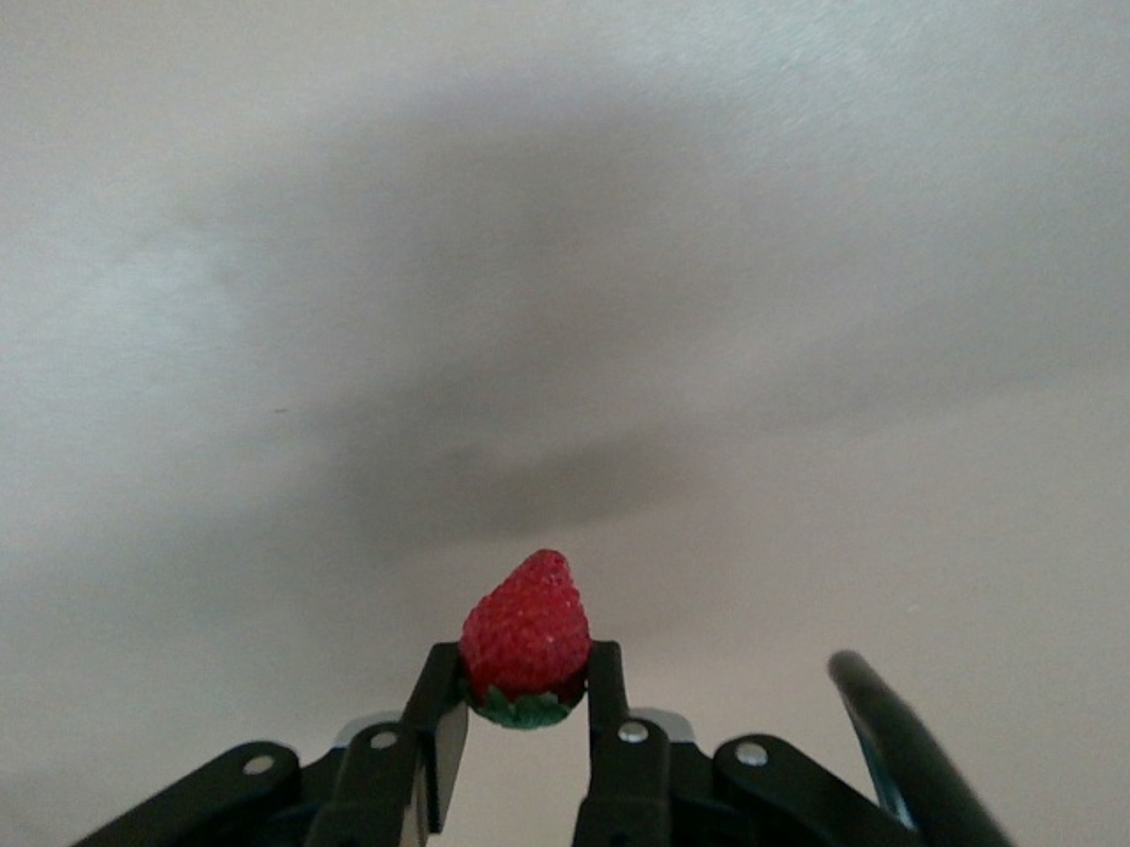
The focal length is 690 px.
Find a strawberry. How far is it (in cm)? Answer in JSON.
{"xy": [523, 644], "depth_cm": 14.1}
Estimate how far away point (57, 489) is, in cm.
28.6
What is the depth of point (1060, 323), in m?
0.22
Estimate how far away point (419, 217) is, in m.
0.23
